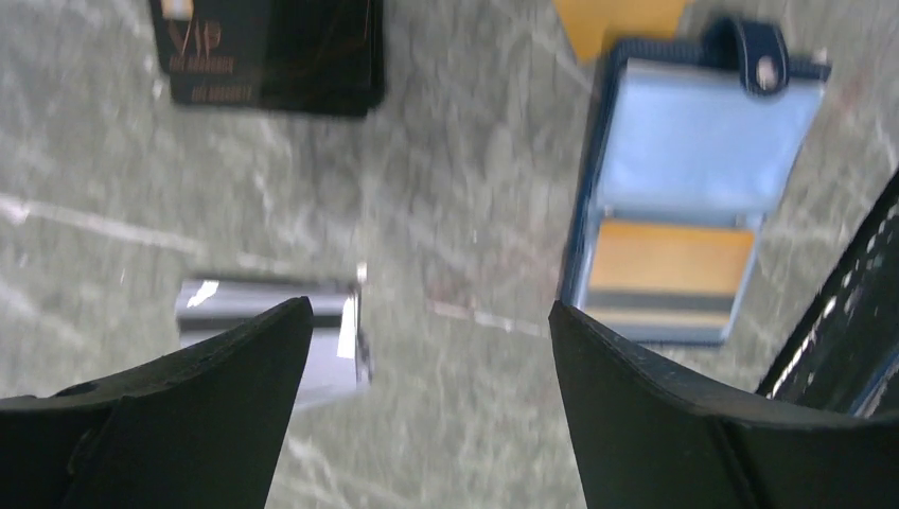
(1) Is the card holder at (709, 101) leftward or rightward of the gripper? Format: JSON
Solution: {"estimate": "right"}
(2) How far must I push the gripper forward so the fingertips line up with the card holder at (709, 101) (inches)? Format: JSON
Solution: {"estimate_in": 4.1}
